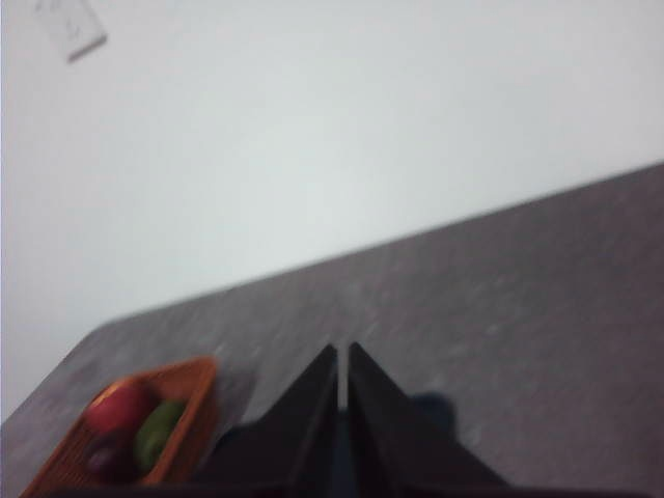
As seen in the photo, which lies farther from the camera: the surface at (352, 223) or the desk at (540, 300)?
1: the desk at (540, 300) 2: the surface at (352, 223)
-> 2
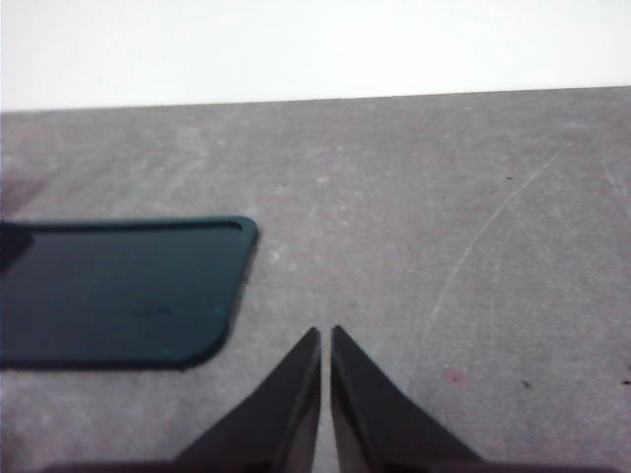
As seen in the photo, which lies farther from the camera: the surface at (178, 459) or the surface at (177, 330)?
1: the surface at (177, 330) 2: the surface at (178, 459)
-> 1
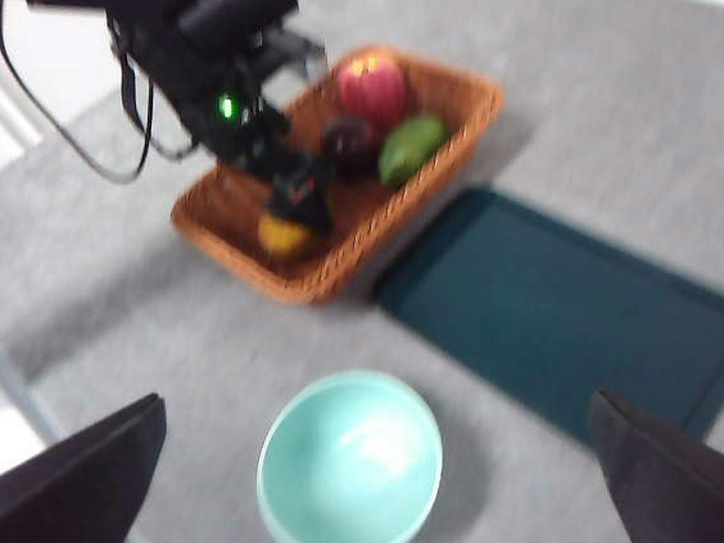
As seen in the photo, which lies farther from the camera: the red apple at (371, 87) or the surface at (351, 465)?
1: the red apple at (371, 87) 2: the surface at (351, 465)
-> 1
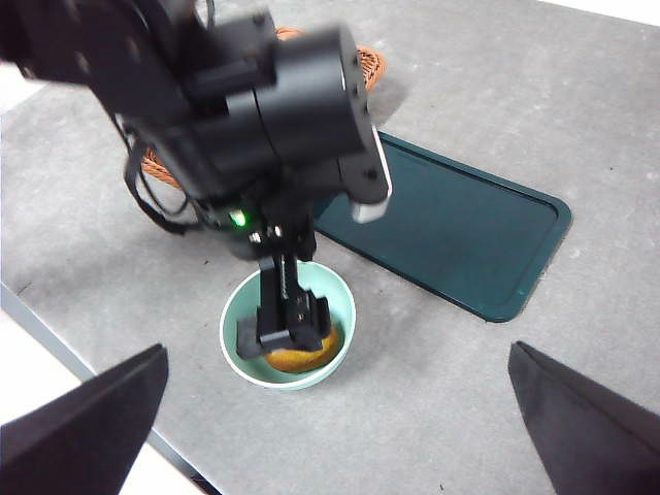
As seen in the photo, which lies farther from the camera: the desk at (485, 392) or the dark green plate at (454, 228)?
1: the desk 2: the dark green plate
-> 2
